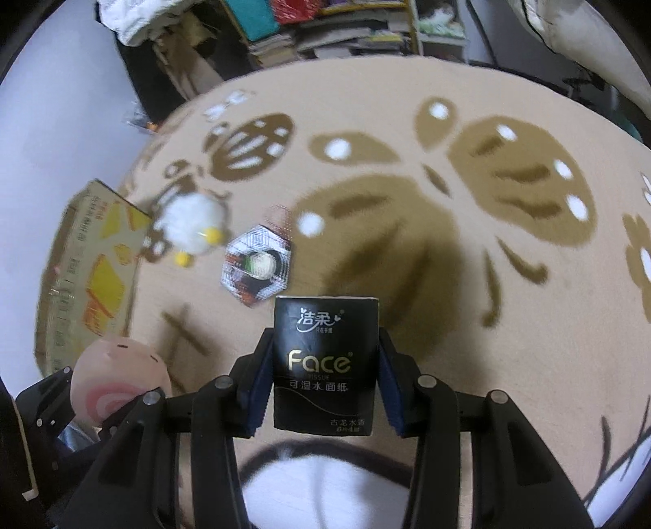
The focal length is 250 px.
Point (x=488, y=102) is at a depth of 20.0 cm.
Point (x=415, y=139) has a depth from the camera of 20.5 cm.
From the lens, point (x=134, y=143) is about 88.6 cm away.
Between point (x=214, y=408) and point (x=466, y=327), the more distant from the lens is point (x=466, y=327).
